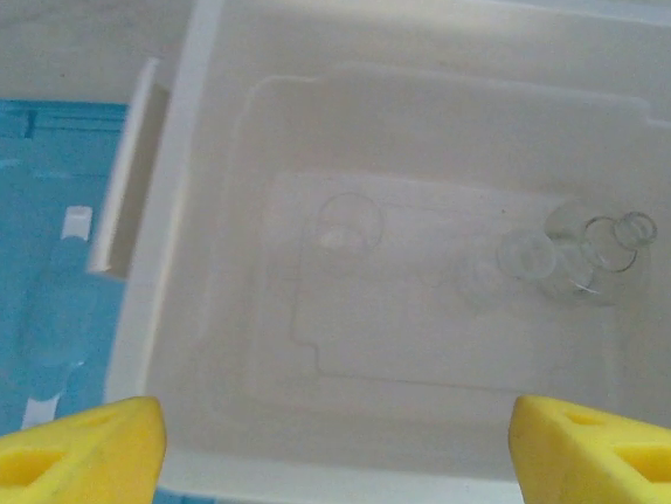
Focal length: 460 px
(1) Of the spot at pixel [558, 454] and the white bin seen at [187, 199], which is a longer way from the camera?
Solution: Looks like the white bin seen at [187, 199].
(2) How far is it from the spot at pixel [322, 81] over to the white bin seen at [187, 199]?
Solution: Close to 13.3 centimetres.
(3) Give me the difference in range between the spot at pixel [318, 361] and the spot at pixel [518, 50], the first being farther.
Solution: It's 8.5 centimetres deeper.
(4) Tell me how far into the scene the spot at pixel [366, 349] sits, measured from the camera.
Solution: About 33.5 centimetres.
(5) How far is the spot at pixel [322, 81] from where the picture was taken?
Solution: Approximately 27.9 centimetres.
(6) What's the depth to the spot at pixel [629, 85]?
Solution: Somewhere near 26.2 centimetres.
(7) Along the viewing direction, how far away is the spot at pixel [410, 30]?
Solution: That's 23.9 centimetres.
